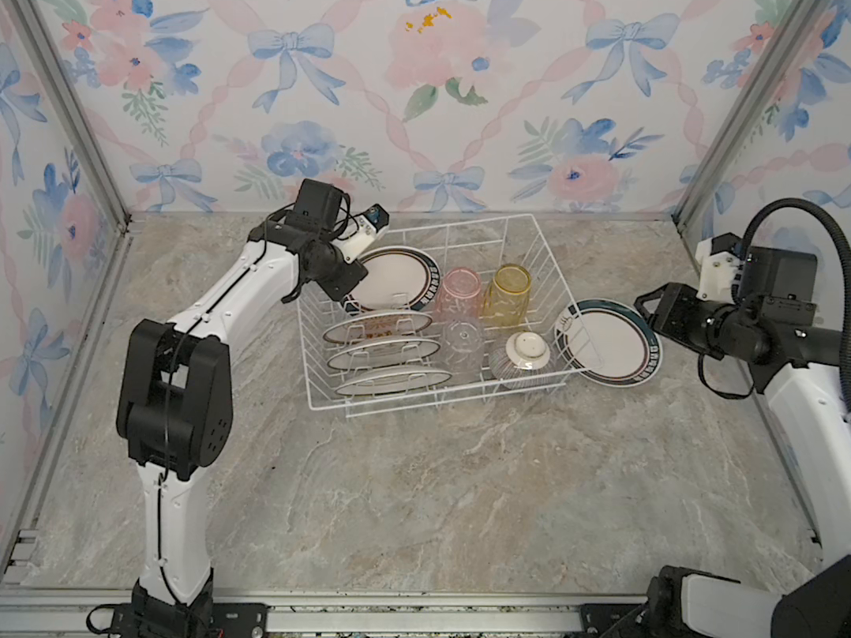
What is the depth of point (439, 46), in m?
0.988
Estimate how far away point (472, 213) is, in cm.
126.8
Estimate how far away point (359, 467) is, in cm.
89.9
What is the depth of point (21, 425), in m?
0.928
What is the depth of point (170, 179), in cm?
119.5
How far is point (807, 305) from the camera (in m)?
0.593
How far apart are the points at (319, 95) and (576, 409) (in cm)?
69.5
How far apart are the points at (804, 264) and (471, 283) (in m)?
0.471
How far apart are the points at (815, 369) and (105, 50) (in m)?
1.057
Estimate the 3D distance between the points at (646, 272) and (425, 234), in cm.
43.5
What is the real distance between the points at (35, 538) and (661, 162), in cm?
125.2
